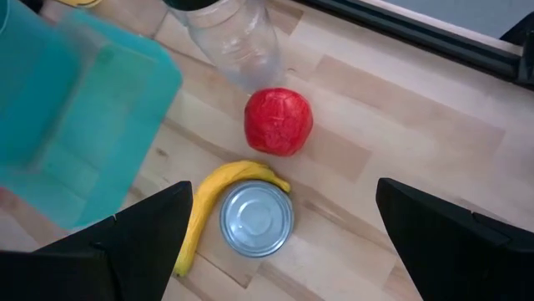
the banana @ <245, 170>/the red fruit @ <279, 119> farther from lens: banana
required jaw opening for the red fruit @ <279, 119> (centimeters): 7.3
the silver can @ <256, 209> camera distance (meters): 0.314
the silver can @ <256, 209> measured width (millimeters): 84
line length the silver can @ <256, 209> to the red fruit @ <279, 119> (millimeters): 109
